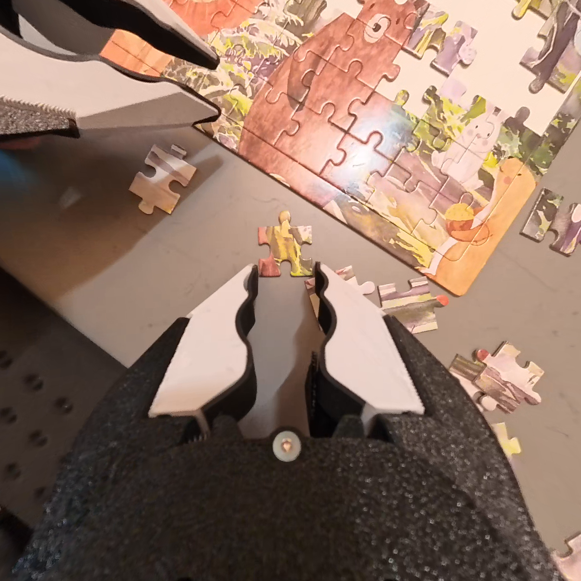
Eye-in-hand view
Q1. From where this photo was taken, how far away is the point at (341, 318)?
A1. approximately 9.3 cm

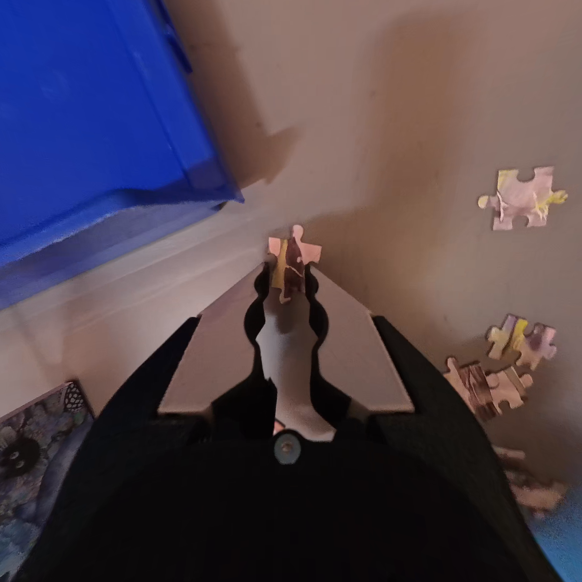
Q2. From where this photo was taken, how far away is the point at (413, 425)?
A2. approximately 6.0 cm

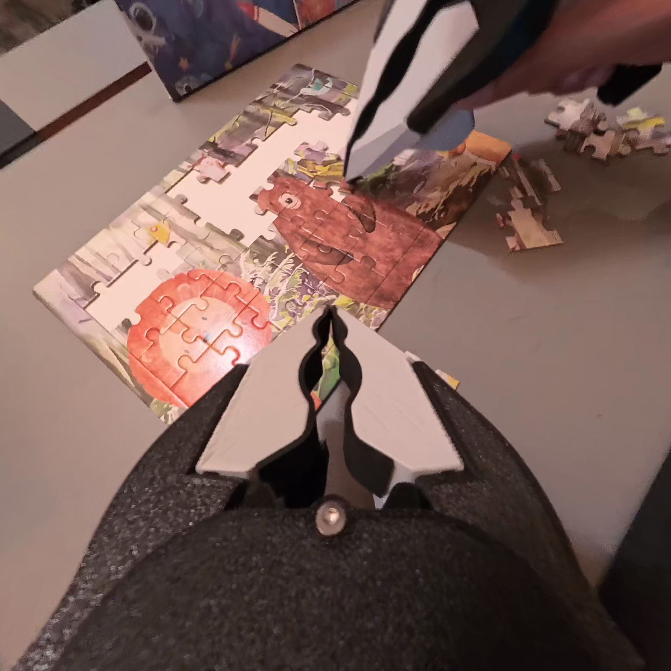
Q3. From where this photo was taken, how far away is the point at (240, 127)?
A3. approximately 24.5 cm

